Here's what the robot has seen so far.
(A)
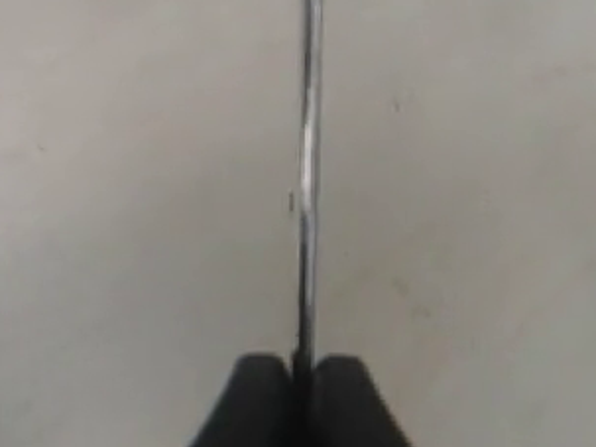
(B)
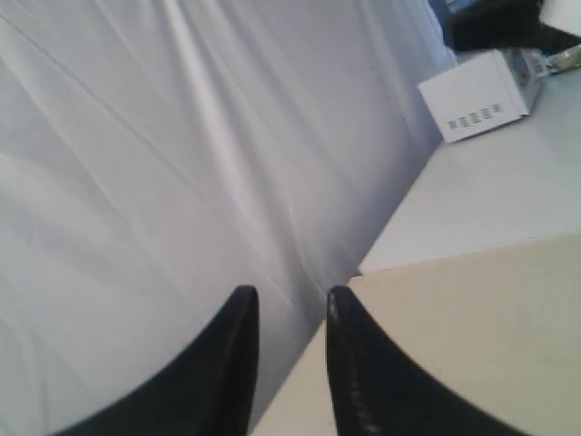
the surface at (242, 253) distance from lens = 42 inches
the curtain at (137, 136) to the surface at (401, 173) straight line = 39 inches
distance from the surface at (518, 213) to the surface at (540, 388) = 21 inches
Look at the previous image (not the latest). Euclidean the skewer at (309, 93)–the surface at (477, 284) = 3 inches
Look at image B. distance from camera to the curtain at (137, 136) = 36 inches
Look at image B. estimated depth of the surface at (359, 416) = 3 inches
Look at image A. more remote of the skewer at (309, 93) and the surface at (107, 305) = the skewer at (309, 93)
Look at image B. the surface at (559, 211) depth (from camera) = 38 inches
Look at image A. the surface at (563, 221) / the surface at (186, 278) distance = 5 inches
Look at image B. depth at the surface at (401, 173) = 64 inches
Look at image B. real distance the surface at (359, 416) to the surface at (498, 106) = 65 inches
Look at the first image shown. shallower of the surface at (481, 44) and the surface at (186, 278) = the surface at (186, 278)
